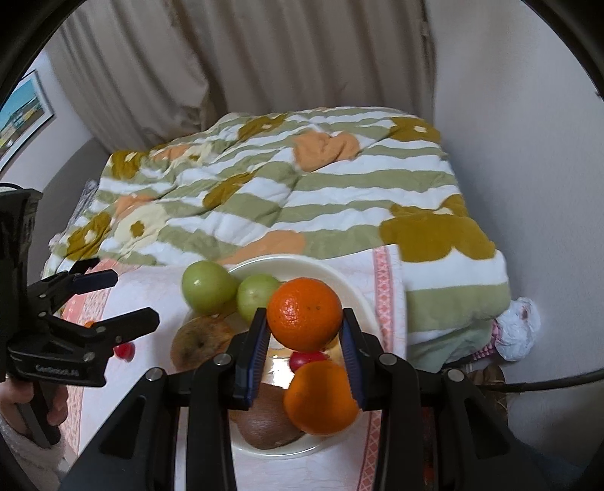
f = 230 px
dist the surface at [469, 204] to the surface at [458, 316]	63.3 centimeters
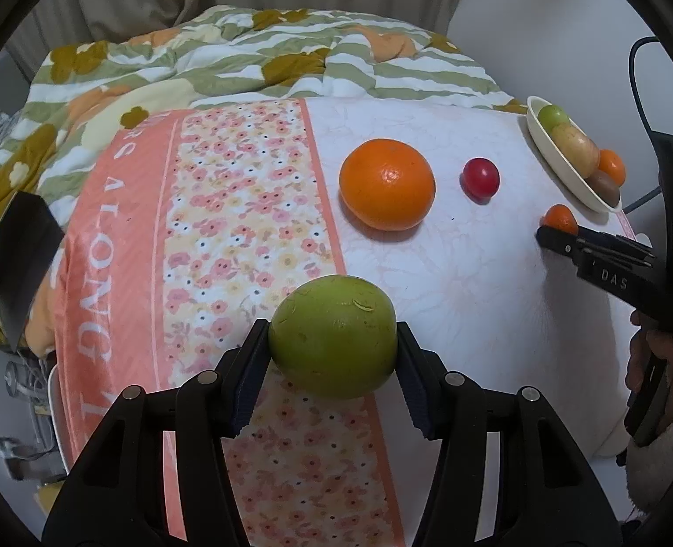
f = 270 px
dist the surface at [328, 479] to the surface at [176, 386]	9.5 centimeters
